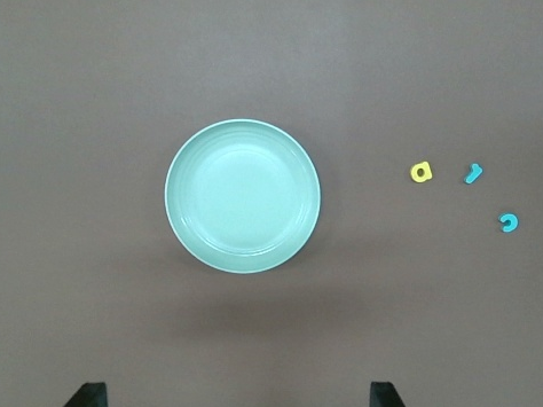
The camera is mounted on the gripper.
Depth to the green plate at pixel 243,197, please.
587 mm

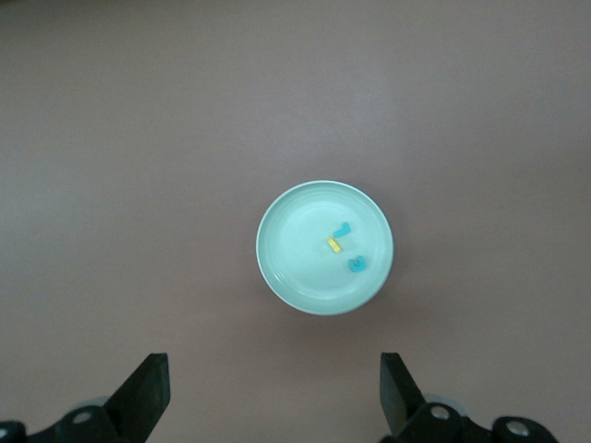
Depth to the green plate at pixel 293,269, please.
546 mm

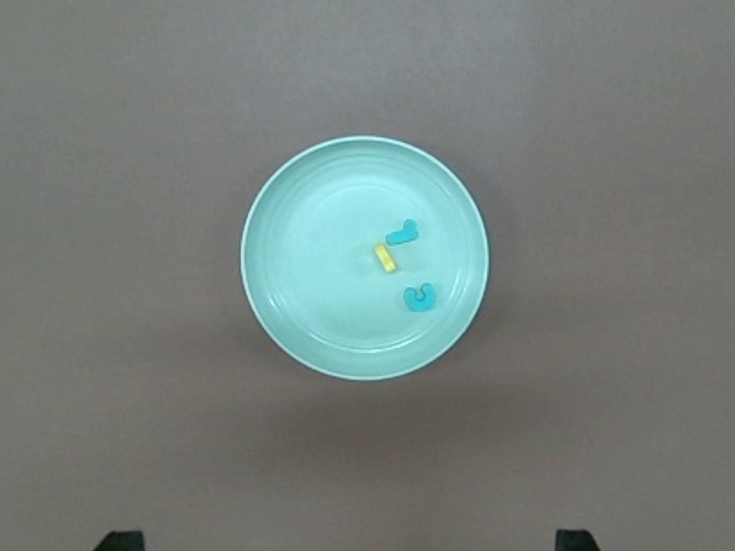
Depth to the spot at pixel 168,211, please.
580 mm

